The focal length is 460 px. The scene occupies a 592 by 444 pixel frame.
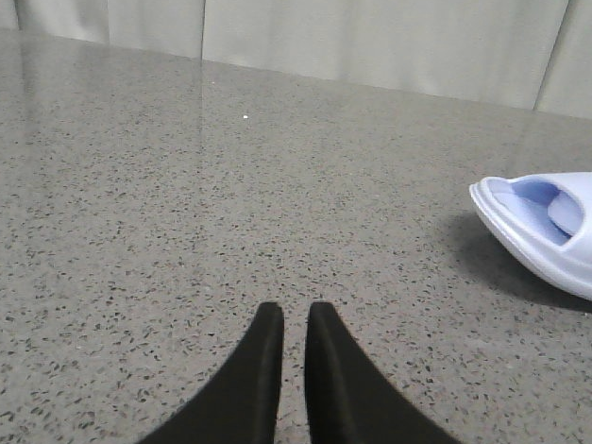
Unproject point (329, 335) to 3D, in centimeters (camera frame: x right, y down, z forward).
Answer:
(0.7, 2.3, 9.5)

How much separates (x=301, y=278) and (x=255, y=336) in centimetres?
14.8

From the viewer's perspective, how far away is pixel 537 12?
549 mm

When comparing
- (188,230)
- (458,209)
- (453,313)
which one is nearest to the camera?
(453,313)

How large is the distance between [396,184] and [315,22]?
0.311 meters

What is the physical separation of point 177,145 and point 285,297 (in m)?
0.186

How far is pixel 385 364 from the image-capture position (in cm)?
20.0

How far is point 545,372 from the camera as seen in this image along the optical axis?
20.9 centimetres

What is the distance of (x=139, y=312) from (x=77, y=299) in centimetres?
2.8

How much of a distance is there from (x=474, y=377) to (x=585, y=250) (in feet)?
0.294

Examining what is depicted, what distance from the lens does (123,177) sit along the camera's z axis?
0.307 metres

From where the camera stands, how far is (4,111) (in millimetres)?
372

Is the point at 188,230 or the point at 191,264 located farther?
the point at 188,230

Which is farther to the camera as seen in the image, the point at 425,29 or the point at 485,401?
the point at 425,29

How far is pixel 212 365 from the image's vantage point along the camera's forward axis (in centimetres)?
18.8

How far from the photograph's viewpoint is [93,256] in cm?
23.4

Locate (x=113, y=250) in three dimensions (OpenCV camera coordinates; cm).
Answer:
(-9.3, 1.5, 24.0)

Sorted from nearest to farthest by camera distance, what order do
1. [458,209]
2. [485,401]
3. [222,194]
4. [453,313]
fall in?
[485,401]
[453,313]
[222,194]
[458,209]

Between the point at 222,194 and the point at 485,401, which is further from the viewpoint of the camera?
the point at 222,194

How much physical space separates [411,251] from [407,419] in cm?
21.3

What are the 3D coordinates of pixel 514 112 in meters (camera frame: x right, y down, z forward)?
(0.272, -0.136, 0.579)

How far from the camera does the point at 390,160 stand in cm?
39.4

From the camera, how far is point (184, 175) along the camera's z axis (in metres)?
0.321
